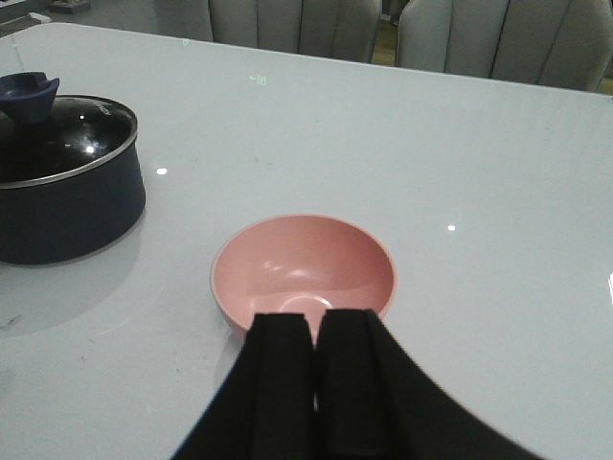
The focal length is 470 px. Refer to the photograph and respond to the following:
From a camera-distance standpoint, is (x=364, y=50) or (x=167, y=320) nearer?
(x=167, y=320)

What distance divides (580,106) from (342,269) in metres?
0.56

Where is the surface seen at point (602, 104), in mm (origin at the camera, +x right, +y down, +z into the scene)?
(466, -177, 740)

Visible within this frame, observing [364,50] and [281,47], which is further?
[281,47]

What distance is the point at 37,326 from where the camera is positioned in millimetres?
371

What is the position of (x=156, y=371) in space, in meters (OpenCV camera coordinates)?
(-0.105, 0.109, 0.340)

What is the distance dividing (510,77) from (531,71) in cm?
5.0

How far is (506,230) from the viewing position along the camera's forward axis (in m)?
0.48

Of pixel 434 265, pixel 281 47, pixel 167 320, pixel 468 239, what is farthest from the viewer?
pixel 281 47

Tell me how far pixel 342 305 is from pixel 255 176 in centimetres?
22.4

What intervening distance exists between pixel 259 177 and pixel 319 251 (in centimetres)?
17.9

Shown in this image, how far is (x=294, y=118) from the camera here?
68.0 cm

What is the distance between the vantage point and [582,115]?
0.71 m

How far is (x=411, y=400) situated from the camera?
0.08 meters

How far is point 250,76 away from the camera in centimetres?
80.8

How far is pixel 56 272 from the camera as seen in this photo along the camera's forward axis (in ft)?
1.37

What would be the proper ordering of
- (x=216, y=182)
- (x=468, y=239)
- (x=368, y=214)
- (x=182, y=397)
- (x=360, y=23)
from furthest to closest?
(x=360, y=23) > (x=216, y=182) > (x=368, y=214) > (x=468, y=239) > (x=182, y=397)

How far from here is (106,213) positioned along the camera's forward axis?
422mm

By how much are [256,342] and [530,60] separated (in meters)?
1.25

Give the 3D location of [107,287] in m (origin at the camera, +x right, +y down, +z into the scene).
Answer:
(-0.167, 0.058, 0.405)

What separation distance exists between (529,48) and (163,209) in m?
1.02

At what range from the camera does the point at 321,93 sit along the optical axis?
753 mm
